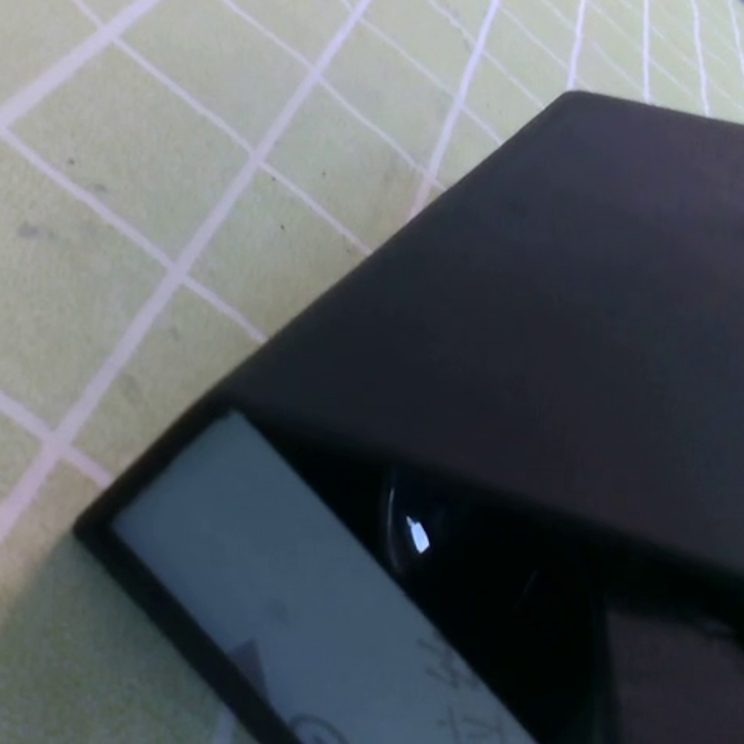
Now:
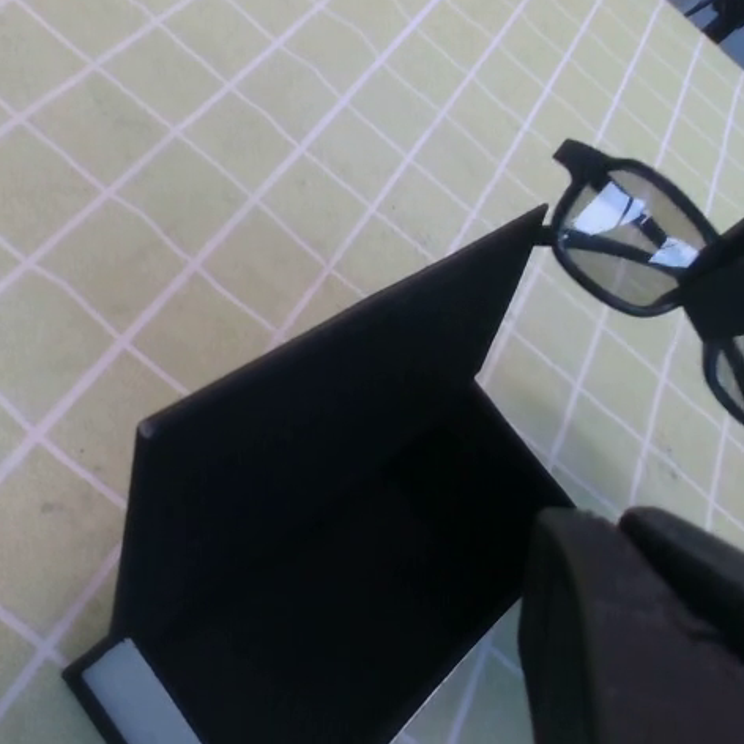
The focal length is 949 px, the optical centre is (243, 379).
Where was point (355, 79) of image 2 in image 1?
out of view
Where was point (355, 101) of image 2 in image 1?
out of view
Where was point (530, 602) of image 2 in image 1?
on the gripper
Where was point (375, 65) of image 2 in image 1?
out of view
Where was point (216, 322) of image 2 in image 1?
[232, 42]
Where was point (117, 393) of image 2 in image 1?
[112, 96]
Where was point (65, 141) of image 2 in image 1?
out of view
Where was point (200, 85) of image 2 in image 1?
out of view
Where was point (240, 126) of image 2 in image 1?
out of view
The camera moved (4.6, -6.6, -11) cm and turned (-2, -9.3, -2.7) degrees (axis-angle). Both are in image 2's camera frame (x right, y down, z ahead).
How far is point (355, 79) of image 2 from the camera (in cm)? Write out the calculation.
Match in image 1: out of view, so can't triangulate
Estimated depth ~ 44.6 cm
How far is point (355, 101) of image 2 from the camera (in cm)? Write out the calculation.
Match in image 1: out of view, so can't triangulate
Estimated depth ~ 43.6 cm
